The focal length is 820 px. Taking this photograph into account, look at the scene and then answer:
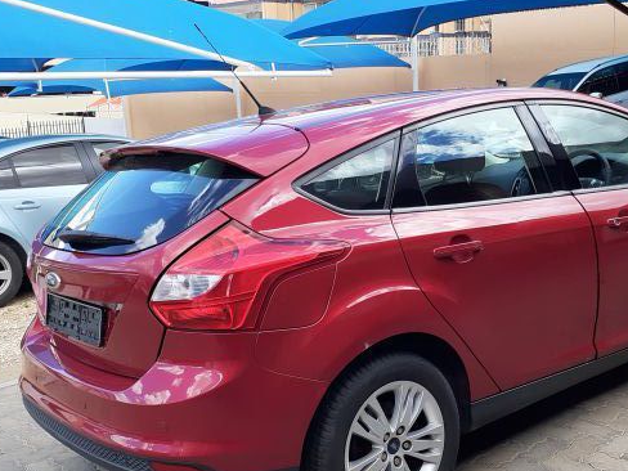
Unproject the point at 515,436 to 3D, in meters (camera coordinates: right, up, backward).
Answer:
(0.96, -0.96, -3.83)

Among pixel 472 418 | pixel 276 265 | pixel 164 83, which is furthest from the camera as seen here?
pixel 164 83

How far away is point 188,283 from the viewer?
9.05 feet

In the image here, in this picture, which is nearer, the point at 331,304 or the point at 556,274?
the point at 331,304

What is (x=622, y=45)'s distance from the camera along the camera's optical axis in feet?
52.6

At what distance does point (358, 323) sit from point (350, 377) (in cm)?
20

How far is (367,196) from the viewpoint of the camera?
3117 millimetres

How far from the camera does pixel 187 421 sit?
108 inches

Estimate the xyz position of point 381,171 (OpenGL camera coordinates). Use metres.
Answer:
(0.26, 0.25, -3.19)

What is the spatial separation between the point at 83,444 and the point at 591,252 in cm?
227

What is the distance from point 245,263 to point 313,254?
24cm

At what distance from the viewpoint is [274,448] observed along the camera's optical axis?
109 inches

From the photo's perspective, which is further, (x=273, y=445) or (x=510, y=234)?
(x=510, y=234)

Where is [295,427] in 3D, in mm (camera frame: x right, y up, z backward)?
(-62, -653, -2798)

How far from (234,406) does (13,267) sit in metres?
5.49

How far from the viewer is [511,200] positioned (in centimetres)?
347

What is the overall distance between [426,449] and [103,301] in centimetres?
132

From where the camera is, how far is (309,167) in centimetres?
304

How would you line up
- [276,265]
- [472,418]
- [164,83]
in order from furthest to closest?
1. [164,83]
2. [472,418]
3. [276,265]

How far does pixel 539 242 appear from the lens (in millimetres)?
3435

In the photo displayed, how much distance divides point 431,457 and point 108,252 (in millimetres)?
1437

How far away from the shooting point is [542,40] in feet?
58.8

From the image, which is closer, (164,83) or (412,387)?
(412,387)
